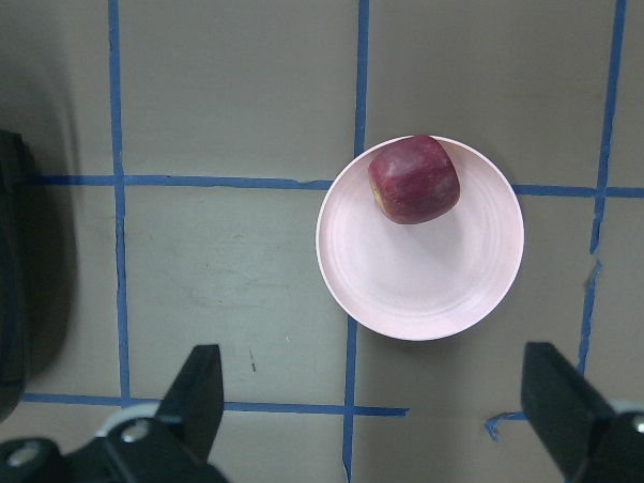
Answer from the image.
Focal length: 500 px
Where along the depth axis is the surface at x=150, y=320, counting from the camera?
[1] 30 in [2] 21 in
2

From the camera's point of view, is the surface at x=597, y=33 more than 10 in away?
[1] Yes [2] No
1

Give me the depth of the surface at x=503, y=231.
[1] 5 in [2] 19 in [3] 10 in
2

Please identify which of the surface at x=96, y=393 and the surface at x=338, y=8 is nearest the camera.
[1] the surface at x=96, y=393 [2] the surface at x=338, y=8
2

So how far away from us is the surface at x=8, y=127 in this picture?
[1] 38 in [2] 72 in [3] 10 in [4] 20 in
4

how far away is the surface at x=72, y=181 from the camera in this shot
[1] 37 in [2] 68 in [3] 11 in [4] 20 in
4

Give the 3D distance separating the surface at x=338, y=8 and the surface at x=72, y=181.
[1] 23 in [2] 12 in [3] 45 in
2

